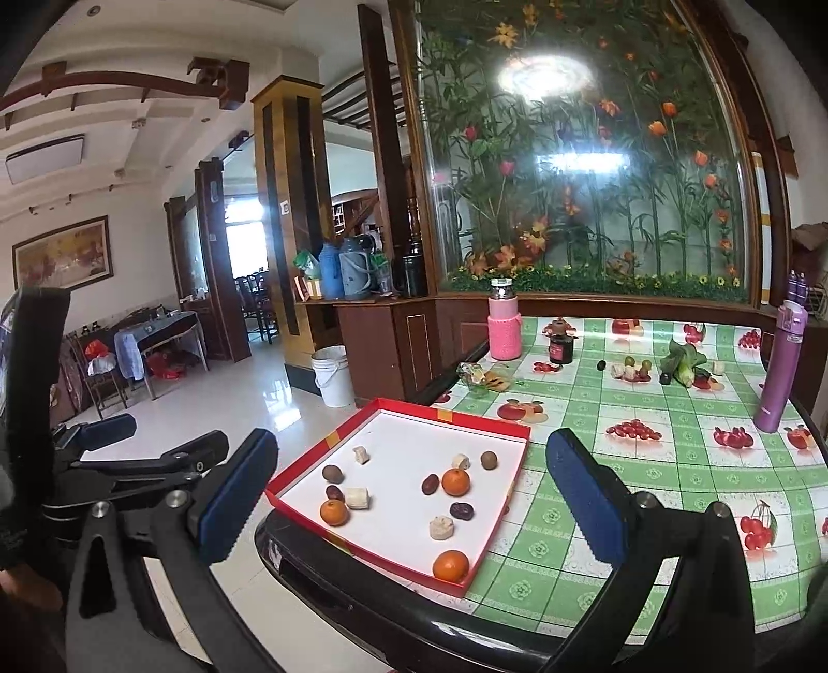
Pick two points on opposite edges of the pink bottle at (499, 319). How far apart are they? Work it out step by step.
True size ≈ 7.8 cm
Edges: (487, 320), (521, 319)
Apparent size = √((521 - 487)² + (320 - 319)²) = 34 px
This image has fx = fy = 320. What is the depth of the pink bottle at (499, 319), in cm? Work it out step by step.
Distance from the camera = focal length · true size / apparent size = 320 · 7.8 / 34 = 73.4 cm
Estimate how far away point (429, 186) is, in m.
1.59
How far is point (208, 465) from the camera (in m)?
0.13
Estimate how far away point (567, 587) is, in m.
0.20
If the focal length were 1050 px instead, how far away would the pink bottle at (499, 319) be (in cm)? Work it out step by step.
Distance from the camera = focal length · true size / apparent size = 1050 · 7.8 / 34 = 240.9 cm
